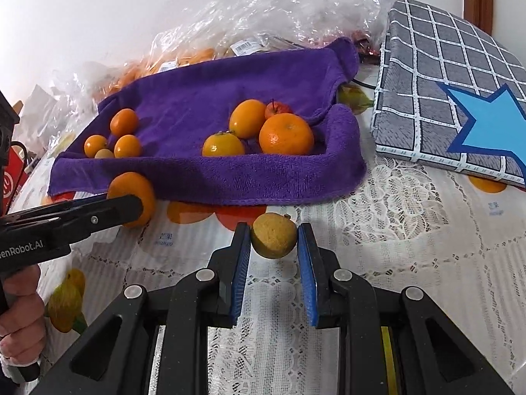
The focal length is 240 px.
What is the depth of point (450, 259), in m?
0.11
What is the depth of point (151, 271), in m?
0.14
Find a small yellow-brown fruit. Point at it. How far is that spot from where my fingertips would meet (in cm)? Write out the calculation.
Where the fingertips would meet: pixel (275, 234), depth ≈ 12.9 cm
Small yellow-brown fruit: pixel (273, 235), depth ≈ 11.0 cm
Ahead = object depth - fingertip depth = 11.0 - 12.9 = -1.9 cm
Right of the fingertips ≈ -0.1 cm
Down from the fingertips ≈ -0.5 cm
Total distance = √(ahead² + right² + down²) = √((-1.9)² + (-0.1)² + (-0.5)²) = 2.0 cm
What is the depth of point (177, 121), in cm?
26.3
